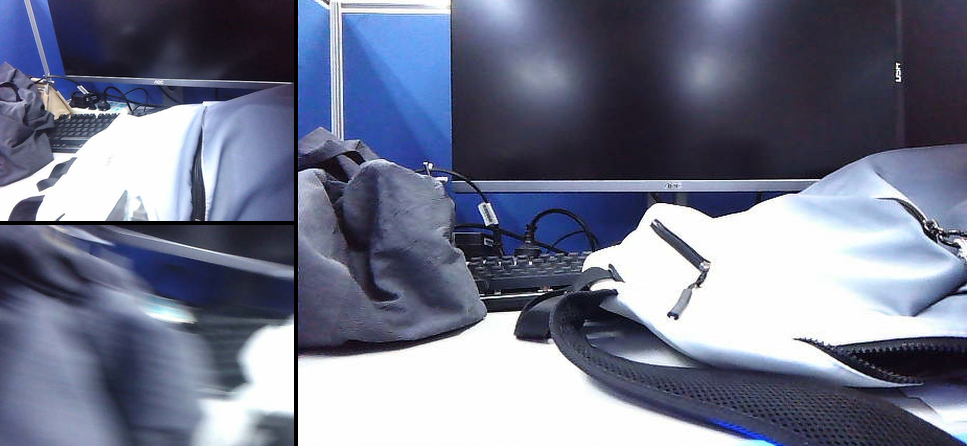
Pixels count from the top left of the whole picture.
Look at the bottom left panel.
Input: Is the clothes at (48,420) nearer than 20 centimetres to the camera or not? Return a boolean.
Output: True
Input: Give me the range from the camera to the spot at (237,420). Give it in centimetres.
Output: Depth: 37.7 centimetres.
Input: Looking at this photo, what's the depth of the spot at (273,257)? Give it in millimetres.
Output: That's 481 millimetres.
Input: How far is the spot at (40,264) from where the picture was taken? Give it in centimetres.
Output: That's 26.7 centimetres.
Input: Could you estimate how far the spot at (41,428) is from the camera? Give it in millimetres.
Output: I'd estimate 168 millimetres.
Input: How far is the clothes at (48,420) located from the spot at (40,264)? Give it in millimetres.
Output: My estimate is 140 millimetres.
